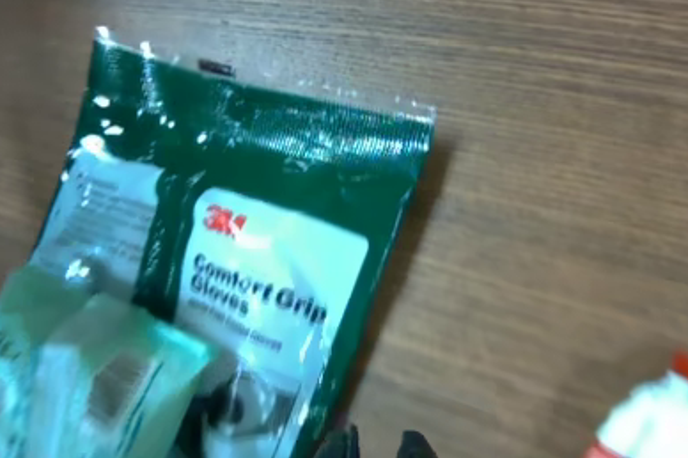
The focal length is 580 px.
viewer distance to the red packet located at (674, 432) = 6 in
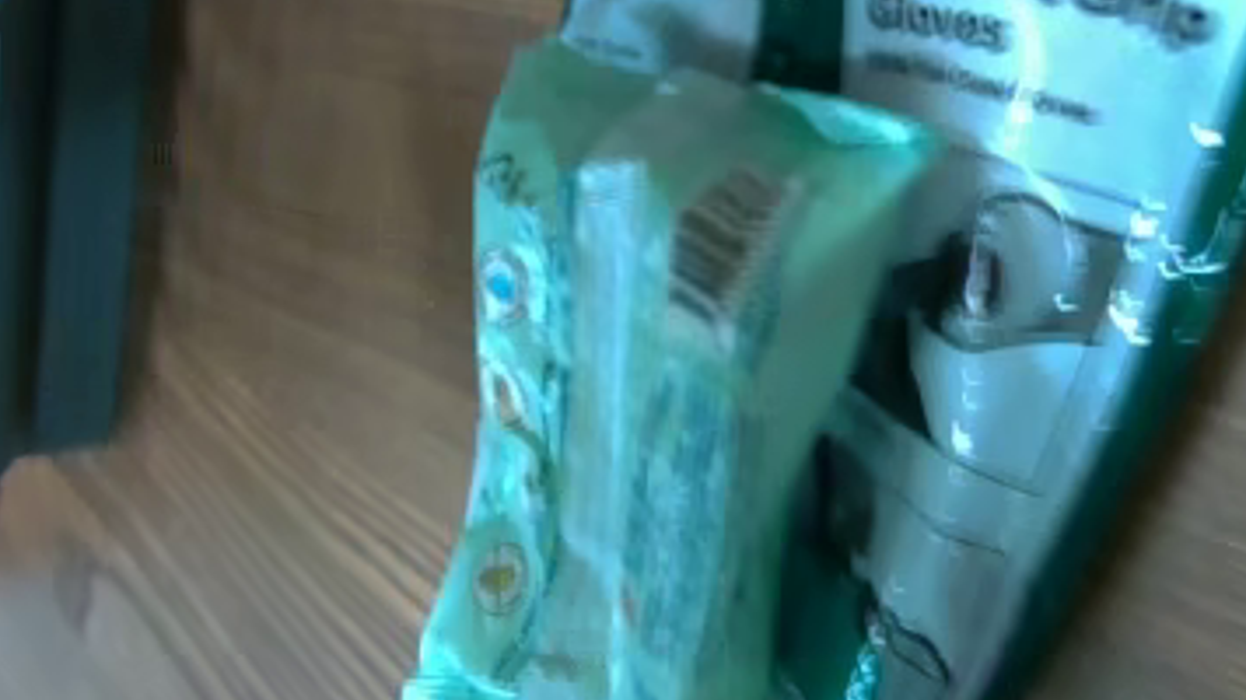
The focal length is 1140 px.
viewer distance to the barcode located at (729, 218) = 6 in
